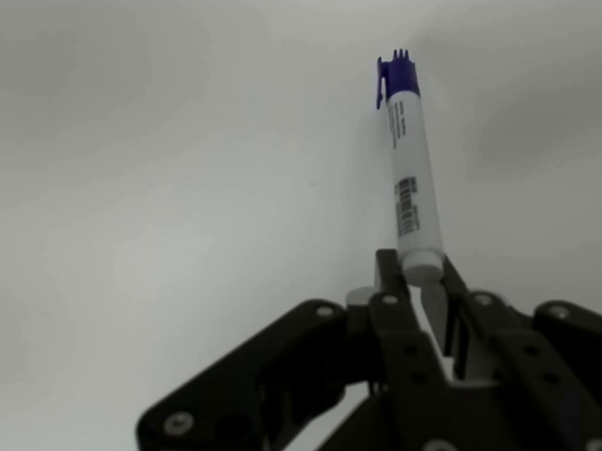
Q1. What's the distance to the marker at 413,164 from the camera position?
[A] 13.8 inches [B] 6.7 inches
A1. B

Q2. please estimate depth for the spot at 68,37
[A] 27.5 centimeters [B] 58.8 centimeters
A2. A

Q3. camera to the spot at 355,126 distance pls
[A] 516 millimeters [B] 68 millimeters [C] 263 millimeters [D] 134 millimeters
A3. C

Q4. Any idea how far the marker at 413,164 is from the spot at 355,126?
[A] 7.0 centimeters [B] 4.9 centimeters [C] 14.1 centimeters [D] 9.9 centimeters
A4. D

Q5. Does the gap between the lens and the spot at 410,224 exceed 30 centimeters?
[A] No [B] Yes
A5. A

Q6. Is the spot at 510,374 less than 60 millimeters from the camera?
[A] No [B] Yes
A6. A

